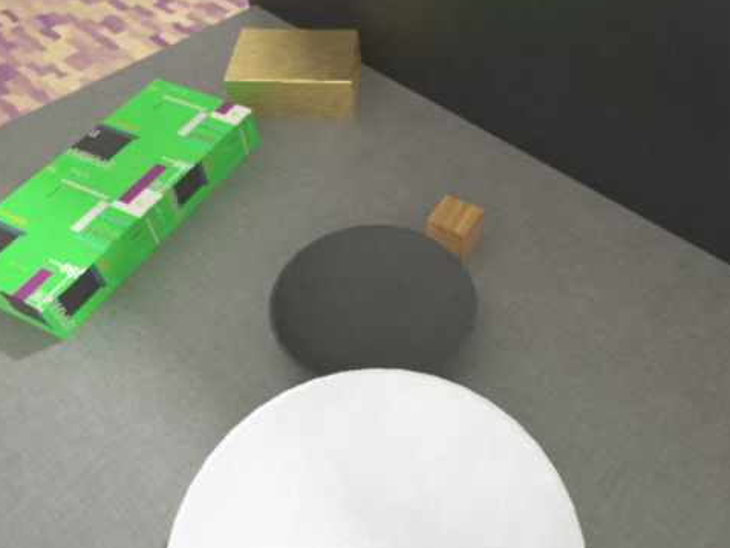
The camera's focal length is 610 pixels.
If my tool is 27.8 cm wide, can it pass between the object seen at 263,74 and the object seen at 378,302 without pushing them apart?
no

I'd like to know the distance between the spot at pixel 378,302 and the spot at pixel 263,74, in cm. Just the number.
25.4

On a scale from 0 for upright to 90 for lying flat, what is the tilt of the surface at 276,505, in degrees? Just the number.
46

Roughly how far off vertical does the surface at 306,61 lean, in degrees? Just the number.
90

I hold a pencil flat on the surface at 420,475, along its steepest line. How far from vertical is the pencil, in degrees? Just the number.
53

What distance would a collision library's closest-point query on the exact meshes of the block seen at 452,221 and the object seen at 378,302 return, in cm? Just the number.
0.9

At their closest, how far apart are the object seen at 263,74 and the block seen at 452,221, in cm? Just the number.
15.6

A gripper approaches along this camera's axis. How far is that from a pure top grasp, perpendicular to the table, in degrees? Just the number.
40

